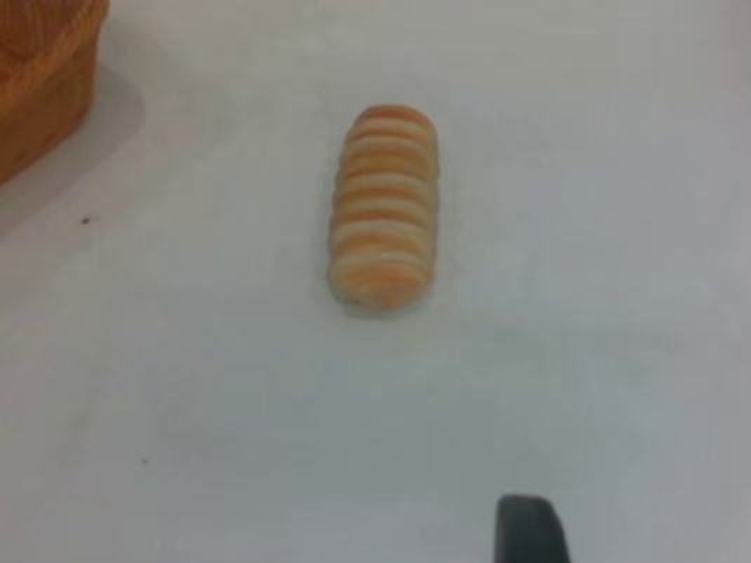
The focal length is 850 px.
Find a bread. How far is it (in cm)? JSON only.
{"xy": [383, 228], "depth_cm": 48.1}
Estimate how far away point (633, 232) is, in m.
0.537
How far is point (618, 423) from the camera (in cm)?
46.8
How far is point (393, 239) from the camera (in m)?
0.477
